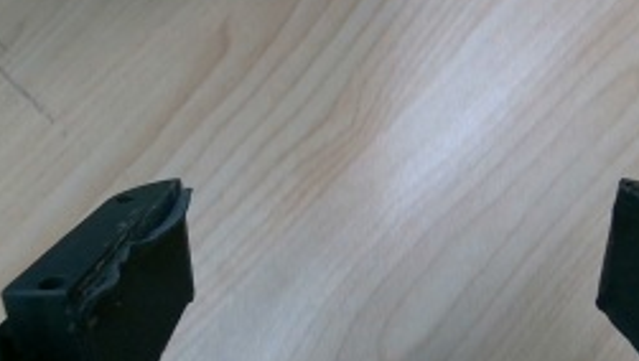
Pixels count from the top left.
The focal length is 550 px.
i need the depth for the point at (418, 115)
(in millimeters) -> 163 millimeters.
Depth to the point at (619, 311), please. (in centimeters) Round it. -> 9 centimeters.
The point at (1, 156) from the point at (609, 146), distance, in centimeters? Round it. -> 21 centimeters.
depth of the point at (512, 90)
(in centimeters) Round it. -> 16 centimeters.
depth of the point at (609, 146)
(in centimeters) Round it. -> 14 centimeters.
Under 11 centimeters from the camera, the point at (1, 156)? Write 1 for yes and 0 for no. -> 0
